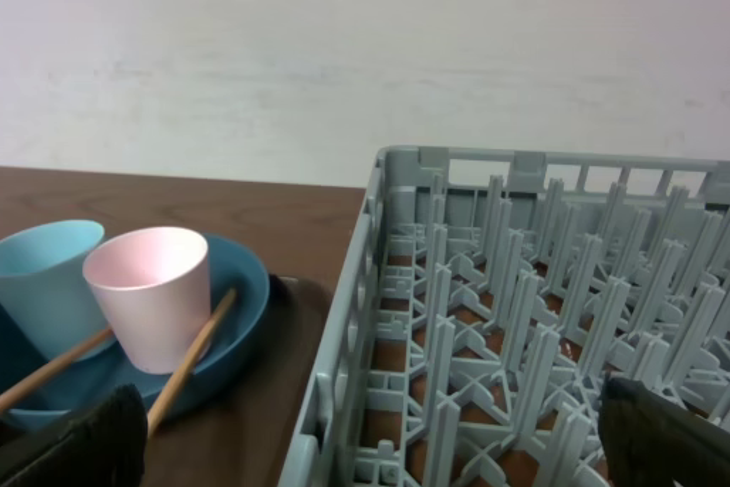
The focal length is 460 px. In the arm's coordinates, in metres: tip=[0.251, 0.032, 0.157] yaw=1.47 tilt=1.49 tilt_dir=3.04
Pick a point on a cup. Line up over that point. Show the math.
Cup: at (146, 269)
Where the gripper would land: below the picture
Error right in the picture ≈ -0.154 m
Error up in the picture ≈ 0.210 m
Picture right, in the arm's axes = (cos(yaw), sin(yaw)) = (cos(1.47), sin(1.47)) = (0.101, 0.995)
Picture up, in the arm's axes = (-sin(yaw), cos(yaw)) = (-0.995, 0.101)
Move = error right × picture right + error up × picture up = -0.154 × (0.101, 0.995) + 0.210 × (-0.995, 0.101) = (-0.225, -0.132) m
Target = tip + move = (0.251, 0.032) + (-0.225, -0.132) = (0.026, -0.100) m
Distance to move = √((-0.225)² + (-0.132)²) = 0.261 m
Lined up to begin with (within 0.02 m)? 0.261 ≥ 0.02, so no
